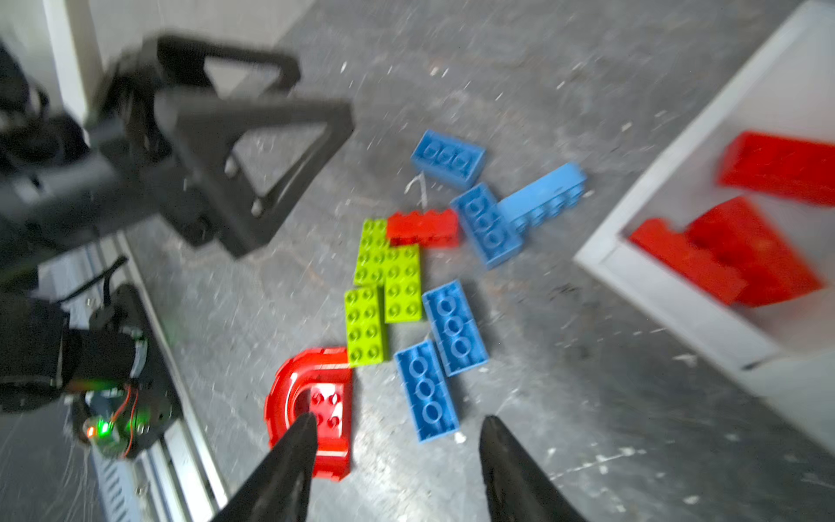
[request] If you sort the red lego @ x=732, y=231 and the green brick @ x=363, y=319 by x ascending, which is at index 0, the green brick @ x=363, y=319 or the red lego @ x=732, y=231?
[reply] the green brick
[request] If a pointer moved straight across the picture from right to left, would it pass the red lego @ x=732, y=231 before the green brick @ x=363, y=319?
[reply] yes
